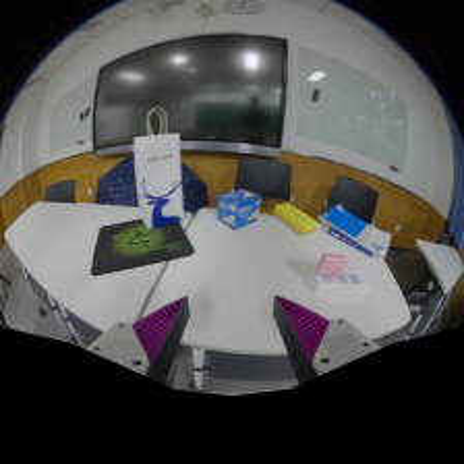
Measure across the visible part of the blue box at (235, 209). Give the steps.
Actual size ≈ 13.6 cm
Opposite edges: (217, 212), (258, 206)
Apparent size = √((258 - 217)² + (212 - 206)²) = 41 px
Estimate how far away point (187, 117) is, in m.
1.24
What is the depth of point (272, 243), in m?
0.54
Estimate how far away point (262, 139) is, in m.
1.32
